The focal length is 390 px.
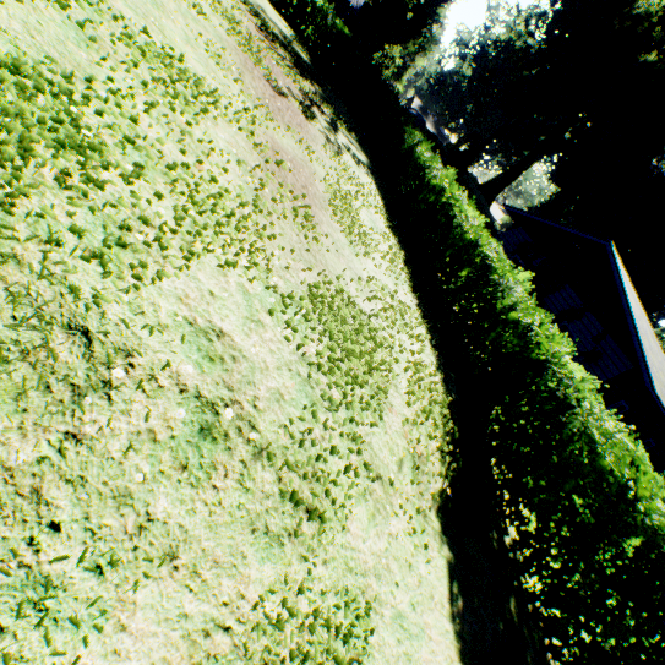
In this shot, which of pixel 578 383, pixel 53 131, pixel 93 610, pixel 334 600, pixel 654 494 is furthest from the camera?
pixel 578 383

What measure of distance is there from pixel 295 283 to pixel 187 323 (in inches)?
85.3

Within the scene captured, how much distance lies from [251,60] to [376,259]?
275 inches

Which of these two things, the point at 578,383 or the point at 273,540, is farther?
the point at 578,383

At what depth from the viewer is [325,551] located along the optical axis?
438 centimetres

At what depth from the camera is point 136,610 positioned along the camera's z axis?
2995 mm

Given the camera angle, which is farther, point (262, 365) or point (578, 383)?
point (578, 383)

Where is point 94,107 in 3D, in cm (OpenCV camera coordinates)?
(-270, -258, 454)

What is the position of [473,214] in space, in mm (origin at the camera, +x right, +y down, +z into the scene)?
(5287, -4412, 14286)

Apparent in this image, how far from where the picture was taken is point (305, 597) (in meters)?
4.09

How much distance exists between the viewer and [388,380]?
631 cm

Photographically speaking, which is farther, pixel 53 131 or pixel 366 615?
pixel 366 615

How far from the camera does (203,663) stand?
3.14 metres

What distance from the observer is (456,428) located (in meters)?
7.39

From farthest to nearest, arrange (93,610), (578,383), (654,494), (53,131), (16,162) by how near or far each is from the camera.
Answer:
(578,383), (654,494), (53,131), (16,162), (93,610)

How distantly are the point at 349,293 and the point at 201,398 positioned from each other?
3.79 meters

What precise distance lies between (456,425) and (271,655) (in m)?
5.05

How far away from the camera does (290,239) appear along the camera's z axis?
6412 millimetres

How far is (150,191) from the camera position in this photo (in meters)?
4.34

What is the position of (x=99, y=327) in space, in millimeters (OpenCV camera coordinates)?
(-1836, -45, 3198)

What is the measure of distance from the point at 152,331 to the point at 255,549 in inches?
88.8

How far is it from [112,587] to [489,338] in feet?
28.9

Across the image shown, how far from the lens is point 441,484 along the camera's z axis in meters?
6.90
